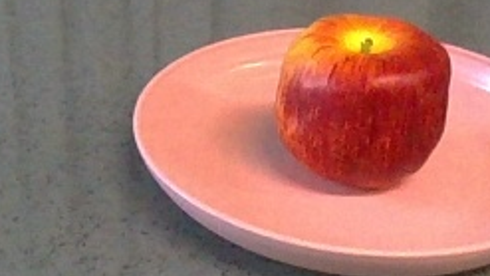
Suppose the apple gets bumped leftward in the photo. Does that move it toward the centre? yes
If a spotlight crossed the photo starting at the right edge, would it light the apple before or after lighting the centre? before
